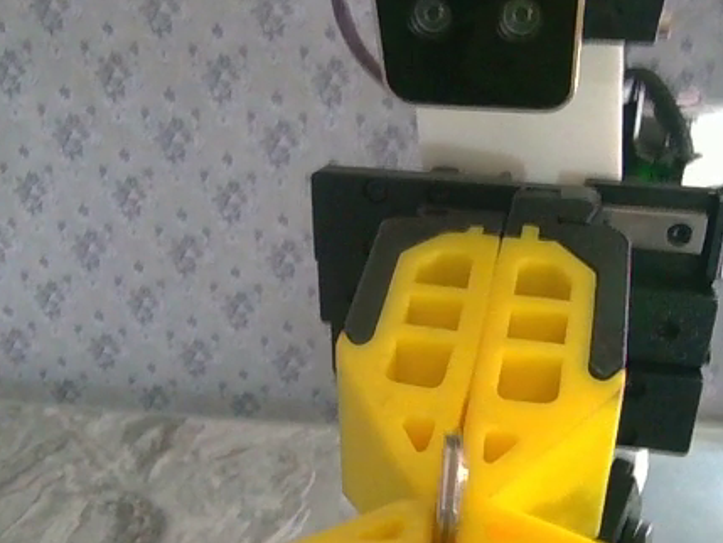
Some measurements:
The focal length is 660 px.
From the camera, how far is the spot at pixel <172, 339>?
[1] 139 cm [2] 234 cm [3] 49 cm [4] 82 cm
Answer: 4
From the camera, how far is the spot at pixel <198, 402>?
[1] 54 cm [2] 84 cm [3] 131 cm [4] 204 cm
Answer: 2
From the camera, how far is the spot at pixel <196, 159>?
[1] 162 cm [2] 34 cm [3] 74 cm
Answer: 3
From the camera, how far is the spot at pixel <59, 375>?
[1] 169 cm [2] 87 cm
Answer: 2
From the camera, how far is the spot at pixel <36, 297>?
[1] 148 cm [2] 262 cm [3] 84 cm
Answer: 3
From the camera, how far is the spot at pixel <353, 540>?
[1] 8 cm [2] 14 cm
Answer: 1
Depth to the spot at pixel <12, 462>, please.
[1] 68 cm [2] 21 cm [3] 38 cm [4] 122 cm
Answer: 1
